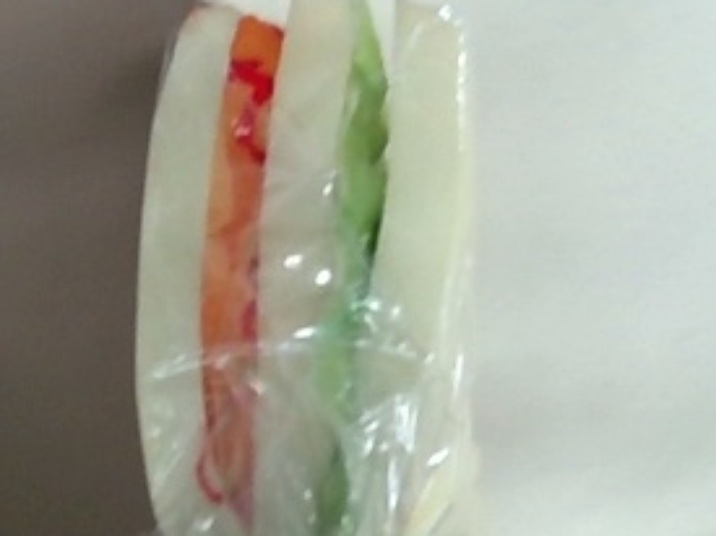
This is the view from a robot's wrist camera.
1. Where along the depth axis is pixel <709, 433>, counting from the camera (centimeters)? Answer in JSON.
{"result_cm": 28}
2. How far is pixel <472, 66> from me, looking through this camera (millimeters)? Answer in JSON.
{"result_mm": 248}
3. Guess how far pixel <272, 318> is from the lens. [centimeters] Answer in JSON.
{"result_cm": 14}
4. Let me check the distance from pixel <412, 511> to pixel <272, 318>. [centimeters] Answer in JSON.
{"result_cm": 3}
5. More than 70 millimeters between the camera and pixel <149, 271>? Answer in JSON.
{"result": true}
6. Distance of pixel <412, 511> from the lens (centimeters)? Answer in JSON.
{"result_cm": 14}
